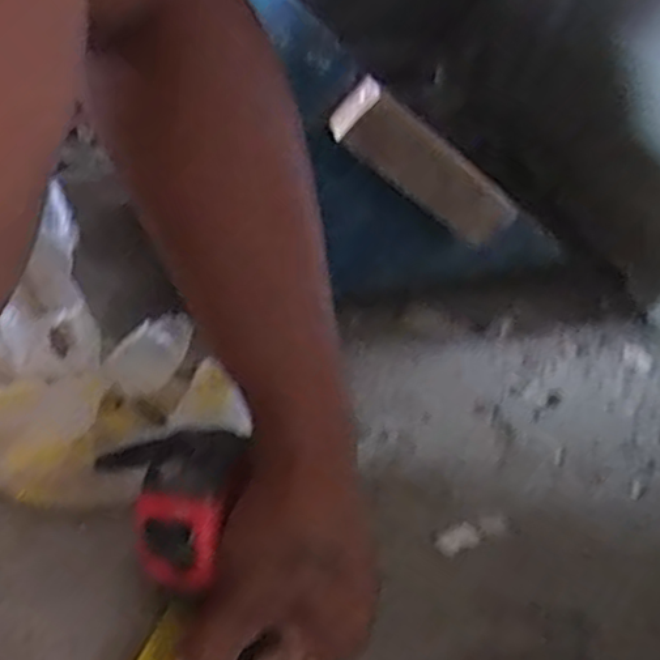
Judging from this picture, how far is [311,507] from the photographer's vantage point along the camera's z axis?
0.34 metres

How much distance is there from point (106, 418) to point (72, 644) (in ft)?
0.49

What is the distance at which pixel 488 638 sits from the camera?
0.42 m

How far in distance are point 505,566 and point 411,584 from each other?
59 mm

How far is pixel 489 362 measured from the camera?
24.74 inches

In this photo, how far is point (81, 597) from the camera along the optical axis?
1.321 feet

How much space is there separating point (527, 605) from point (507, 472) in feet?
0.33

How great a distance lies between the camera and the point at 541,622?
0.44m

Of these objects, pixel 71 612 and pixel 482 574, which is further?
pixel 482 574

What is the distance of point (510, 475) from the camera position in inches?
20.85

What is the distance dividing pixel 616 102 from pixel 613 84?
19mm

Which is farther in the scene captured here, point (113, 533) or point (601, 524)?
point (601, 524)

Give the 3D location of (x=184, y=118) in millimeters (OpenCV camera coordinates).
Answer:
(-52, -76, 293)

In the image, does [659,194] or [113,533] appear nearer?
[113,533]

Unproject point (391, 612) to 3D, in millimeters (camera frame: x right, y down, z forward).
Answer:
(30, 140, 424)

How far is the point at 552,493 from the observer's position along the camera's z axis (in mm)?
520

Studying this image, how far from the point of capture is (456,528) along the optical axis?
0.49 meters

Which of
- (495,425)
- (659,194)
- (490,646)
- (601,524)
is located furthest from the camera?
(659,194)

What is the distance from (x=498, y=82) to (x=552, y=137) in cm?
9.0

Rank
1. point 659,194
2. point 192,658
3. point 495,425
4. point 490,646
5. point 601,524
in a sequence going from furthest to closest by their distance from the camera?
point 659,194 → point 495,425 → point 601,524 → point 490,646 → point 192,658

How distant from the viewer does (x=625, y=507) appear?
521mm

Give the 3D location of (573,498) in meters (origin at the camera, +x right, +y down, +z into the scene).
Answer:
(0.144, 0.101, 0.520)

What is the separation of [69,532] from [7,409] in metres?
0.07
